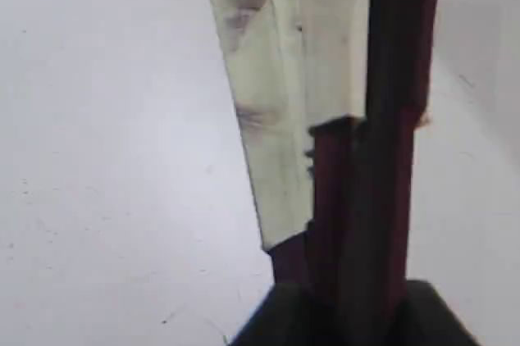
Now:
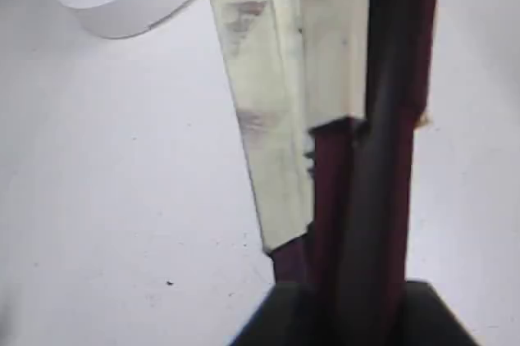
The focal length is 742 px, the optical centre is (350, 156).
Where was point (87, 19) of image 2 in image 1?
out of view
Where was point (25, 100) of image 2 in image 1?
out of view
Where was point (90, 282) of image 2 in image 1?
out of view
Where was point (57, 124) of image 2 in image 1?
out of view
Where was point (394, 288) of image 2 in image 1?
on the gripper
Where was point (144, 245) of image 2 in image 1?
out of view
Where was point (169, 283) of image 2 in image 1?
out of view
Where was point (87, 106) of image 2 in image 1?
out of view
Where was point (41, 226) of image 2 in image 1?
out of view
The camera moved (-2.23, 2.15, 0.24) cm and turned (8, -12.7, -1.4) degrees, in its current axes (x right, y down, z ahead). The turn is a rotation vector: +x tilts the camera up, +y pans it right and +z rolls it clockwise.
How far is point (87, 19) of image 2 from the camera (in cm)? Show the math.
Match in image 1: out of view, so can't triangulate
Depth by eye ≈ 51.4 cm
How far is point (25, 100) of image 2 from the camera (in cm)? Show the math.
Match in image 1: out of view, so can't triangulate
Depth by eye ≈ 53.7 cm
